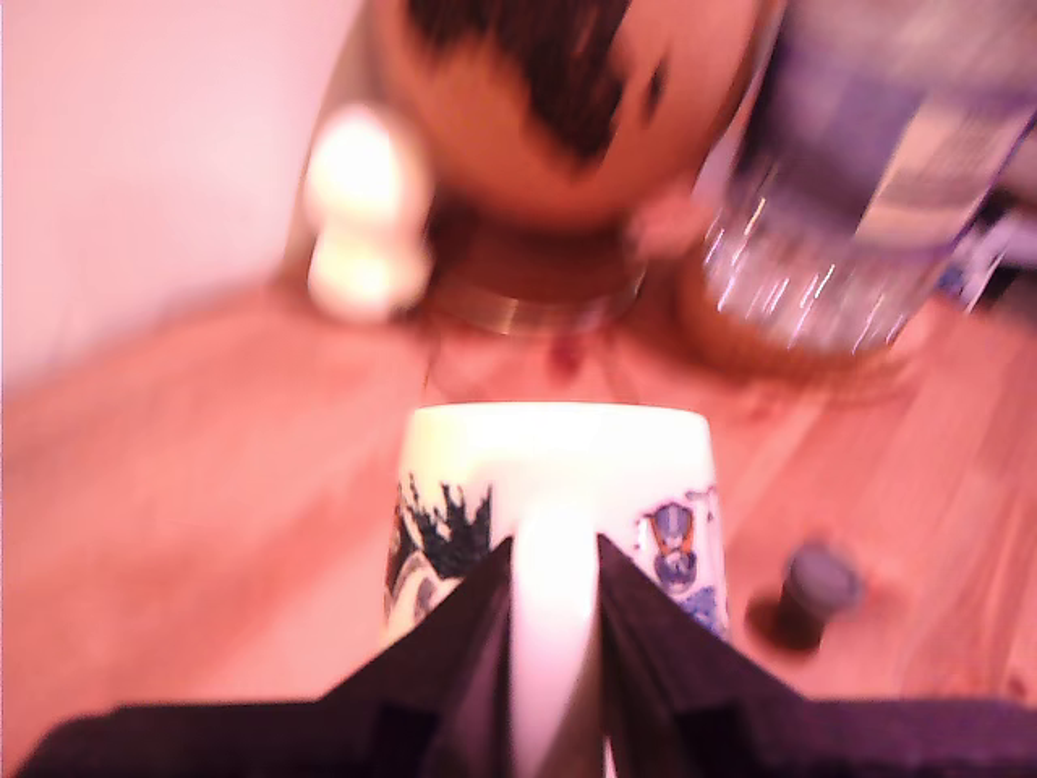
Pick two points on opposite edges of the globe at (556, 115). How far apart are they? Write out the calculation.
Physical size ≈ 18.5 cm
Edges: (410, 115), (729, 115)
Size in pixels = 729 − 410 = 319 px
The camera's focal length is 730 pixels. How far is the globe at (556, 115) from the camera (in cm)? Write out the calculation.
Distance from the camera = focal length × physical size / size in pixels = 730 × 18.5 / 319 = 42.3 cm
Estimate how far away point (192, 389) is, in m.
0.425
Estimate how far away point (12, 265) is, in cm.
37.7
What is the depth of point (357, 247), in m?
0.467
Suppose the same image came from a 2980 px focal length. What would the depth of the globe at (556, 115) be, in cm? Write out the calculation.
Distance from the camera = focal length × physical size / size in pixels = 2980 × 18.5 / 319 = 172.8 cm
